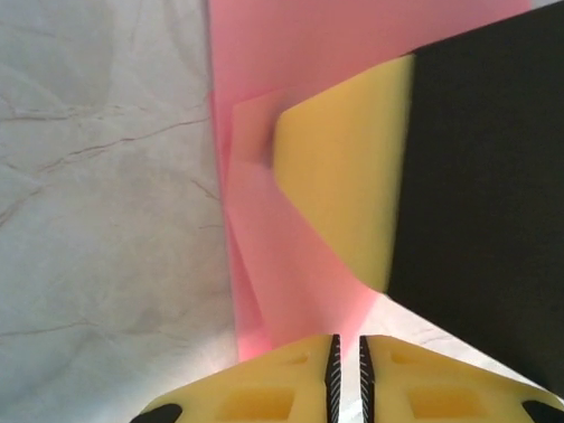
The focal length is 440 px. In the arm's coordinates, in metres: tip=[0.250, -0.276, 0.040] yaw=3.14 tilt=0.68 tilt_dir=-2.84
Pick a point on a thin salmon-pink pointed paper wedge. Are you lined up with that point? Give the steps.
Thin salmon-pink pointed paper wedge: at (316, 1)
Going straight down, the gripper lands at: (294, 312)
Error right in the picture ≈ 0.008 m
Error up in the picture ≈ 0.073 m
Picture right, in the arm's axes = (cos(yaw), sin(yaw)) = (cos(3.14), sin(3.14)) = (-1.000, 0.002)
Picture up, in the arm's axes = (-sin(yaw), cos(yaw)) = (-0.002, -1.000)
Move = error right * picture right + error up * picture up = 0.008 * (-1.000, 0.002) + 0.073 * (-0.002, -1.000) = (-0.008, -0.073) m
Target = tip + move = (0.250, -0.276) + (-0.008, -0.073) = (0.242, -0.349) m
Length of the move = sqrt((-0.008)^2 + (-0.073)^2) = 0.073 m
Lined up (within 0.02 m)? 0.073 >= 0.02, so no
